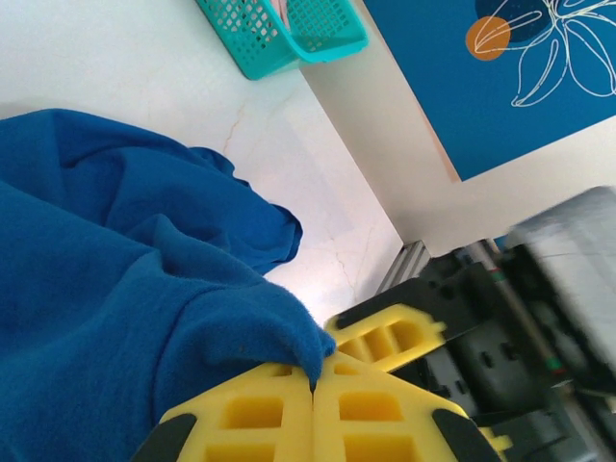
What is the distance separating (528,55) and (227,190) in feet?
1.615

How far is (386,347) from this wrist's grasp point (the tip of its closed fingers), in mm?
53

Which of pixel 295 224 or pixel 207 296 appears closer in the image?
pixel 207 296

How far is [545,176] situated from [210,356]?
671 millimetres

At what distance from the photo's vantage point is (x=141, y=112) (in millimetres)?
384

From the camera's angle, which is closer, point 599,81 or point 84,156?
point 84,156

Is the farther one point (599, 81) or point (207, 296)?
point (599, 81)

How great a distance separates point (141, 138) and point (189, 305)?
0.285 metres

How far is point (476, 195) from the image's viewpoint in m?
0.675

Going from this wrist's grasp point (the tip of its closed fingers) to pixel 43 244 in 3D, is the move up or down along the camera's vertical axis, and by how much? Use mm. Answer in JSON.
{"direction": "up", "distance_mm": 27}

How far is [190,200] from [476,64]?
1.652 ft

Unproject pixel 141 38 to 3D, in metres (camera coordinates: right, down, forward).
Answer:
(-0.185, -0.213, 0.417)

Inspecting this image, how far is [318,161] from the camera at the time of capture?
589 millimetres

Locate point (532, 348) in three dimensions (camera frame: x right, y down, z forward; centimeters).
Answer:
(7.9, 4.2, 13.2)

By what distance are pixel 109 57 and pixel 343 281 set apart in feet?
1.252

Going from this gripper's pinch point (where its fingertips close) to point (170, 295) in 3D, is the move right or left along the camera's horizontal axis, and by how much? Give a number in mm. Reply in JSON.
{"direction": "left", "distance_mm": 41}

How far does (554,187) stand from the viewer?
611mm

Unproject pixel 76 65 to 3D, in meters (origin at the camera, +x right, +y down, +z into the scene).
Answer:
(-0.217, -0.154, 0.350)

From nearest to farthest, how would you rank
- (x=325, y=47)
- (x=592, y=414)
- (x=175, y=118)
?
(x=592, y=414), (x=175, y=118), (x=325, y=47)

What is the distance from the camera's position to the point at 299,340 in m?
0.079

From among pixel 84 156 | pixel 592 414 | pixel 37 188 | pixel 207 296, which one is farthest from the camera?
pixel 84 156

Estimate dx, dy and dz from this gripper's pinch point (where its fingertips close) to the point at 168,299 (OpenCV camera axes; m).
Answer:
(-0.041, -0.015, 0.014)

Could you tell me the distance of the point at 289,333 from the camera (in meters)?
0.080

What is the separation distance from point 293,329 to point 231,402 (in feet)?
0.063

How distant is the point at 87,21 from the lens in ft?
1.225

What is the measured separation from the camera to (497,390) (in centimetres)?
14.6

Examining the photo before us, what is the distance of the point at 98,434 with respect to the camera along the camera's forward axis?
4.18 inches
